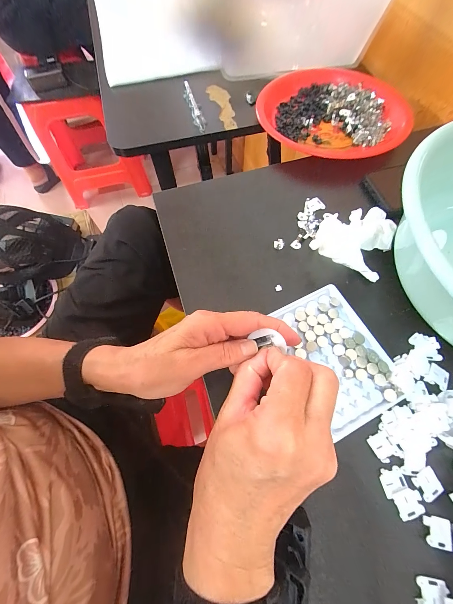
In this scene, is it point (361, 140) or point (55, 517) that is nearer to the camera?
point (55, 517)

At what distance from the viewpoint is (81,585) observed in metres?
0.199

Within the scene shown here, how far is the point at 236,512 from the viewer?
13.2 centimetres

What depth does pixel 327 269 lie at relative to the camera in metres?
0.290

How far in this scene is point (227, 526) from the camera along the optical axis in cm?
13.3

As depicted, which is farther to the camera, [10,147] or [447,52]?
[10,147]

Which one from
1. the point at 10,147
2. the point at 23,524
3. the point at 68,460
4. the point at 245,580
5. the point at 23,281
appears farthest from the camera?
the point at 10,147

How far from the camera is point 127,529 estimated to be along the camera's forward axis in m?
0.253

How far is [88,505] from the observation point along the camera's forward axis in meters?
0.233

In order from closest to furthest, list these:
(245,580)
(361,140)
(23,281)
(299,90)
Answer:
(245,580) → (361,140) → (299,90) → (23,281)

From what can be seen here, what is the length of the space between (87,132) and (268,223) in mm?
1339

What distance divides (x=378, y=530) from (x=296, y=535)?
86mm

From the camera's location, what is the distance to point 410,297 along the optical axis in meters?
0.274

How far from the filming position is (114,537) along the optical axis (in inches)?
9.85

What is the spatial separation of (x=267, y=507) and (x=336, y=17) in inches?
33.84

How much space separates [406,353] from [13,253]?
0.677 metres

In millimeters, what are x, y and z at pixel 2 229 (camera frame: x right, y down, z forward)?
(-440, -142, 487)

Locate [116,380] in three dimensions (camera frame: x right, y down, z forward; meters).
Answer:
(-0.084, 0.061, 0.191)

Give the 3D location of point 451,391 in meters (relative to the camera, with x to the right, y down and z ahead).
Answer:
(0.218, 0.087, 0.240)

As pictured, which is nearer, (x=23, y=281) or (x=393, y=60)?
(x=393, y=60)

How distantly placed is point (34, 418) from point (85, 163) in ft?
4.869

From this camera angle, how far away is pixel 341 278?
0.946ft

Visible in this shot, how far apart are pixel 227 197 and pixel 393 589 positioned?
0.414m
